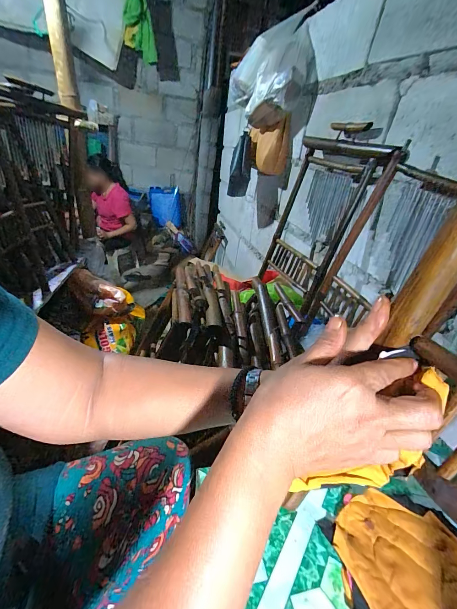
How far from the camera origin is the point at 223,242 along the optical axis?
6.678 ft

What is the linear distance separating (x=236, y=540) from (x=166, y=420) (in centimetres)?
13.8

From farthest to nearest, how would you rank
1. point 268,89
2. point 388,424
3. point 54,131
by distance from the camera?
point 54,131 > point 268,89 > point 388,424

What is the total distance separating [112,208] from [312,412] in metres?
2.407

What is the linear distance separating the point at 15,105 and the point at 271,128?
3.087 ft

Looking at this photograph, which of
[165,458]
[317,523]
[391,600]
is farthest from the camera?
[165,458]

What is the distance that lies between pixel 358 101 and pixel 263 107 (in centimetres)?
38.5

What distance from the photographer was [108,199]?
7.287 ft

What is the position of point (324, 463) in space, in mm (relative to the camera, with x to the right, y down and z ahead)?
(69, 114, 212)

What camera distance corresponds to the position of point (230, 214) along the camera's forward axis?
6.510 ft

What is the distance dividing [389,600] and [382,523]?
0.245 feet

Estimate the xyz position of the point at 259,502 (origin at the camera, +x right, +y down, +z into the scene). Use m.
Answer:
(0.020, 0.127, 0.188)

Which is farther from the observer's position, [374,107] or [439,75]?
[374,107]

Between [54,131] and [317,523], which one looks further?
[54,131]

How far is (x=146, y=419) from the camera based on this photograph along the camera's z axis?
0.294 m

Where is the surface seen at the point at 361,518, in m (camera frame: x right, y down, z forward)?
(0.161, 0.258, 0.357)

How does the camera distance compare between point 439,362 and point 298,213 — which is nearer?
point 439,362

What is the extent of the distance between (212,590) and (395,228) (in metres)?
0.720

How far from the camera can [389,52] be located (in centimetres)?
68.7

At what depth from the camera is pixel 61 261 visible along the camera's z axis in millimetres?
1196

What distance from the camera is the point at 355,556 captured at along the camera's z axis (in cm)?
32.2

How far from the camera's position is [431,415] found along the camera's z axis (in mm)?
194

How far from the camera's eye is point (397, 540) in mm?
347
